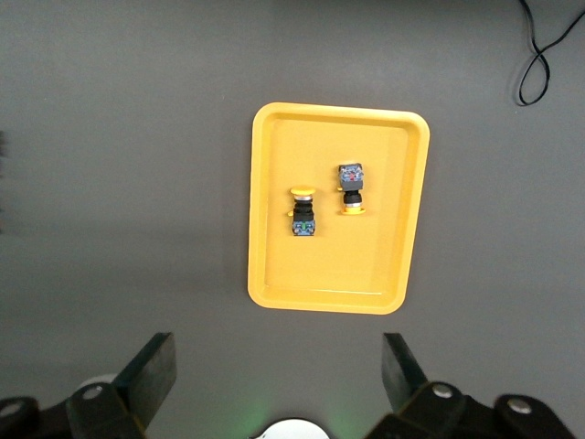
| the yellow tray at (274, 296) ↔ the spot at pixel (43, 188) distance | 42.7 cm. |
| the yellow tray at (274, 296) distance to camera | 60.7 cm. |
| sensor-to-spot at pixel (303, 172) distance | 56.9 cm. |
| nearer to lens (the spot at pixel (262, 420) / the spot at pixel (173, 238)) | The spot at pixel (173, 238). |
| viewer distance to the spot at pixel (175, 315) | 64.0 cm. |
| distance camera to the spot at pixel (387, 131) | 55.0 cm. |
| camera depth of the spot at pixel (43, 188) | 58.5 cm. |
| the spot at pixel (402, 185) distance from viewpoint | 57.0 cm. |
